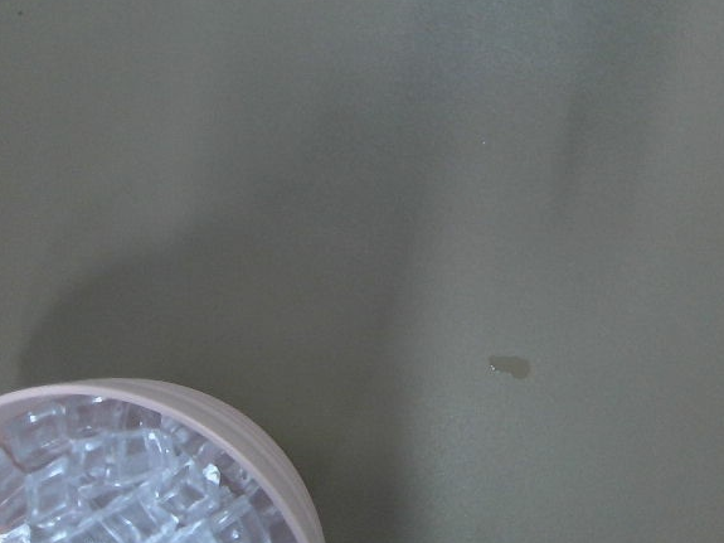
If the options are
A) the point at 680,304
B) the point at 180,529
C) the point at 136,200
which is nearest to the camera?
the point at 180,529

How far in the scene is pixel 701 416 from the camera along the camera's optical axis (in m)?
0.298

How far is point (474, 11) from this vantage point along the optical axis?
0.292 m

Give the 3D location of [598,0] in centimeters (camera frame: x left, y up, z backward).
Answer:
(-11.8, 13.5, -28.4)

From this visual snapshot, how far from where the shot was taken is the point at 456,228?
30.4 cm

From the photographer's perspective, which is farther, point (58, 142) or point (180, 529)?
point (58, 142)

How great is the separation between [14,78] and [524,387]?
0.326m

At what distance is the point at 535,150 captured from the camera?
0.295 metres

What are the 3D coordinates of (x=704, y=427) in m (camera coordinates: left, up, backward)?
(-0.178, -0.081, -0.299)

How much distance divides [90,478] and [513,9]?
30.8cm

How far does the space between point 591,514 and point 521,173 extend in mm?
185

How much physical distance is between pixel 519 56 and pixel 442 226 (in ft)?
0.308

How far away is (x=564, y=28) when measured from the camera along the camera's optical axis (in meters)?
0.288

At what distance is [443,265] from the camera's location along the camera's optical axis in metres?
0.306

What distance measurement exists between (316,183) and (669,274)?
0.188 metres

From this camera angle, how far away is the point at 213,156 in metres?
0.315

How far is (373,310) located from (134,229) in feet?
0.459

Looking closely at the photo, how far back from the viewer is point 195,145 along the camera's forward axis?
0.316 meters

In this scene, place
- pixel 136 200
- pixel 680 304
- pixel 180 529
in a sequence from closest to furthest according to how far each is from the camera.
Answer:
pixel 180 529 < pixel 680 304 < pixel 136 200

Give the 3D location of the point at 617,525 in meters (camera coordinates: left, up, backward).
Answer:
(-0.136, -0.136, -0.309)

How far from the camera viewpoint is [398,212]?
307 millimetres

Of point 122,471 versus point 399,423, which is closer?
point 122,471

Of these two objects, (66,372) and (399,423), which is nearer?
(399,423)
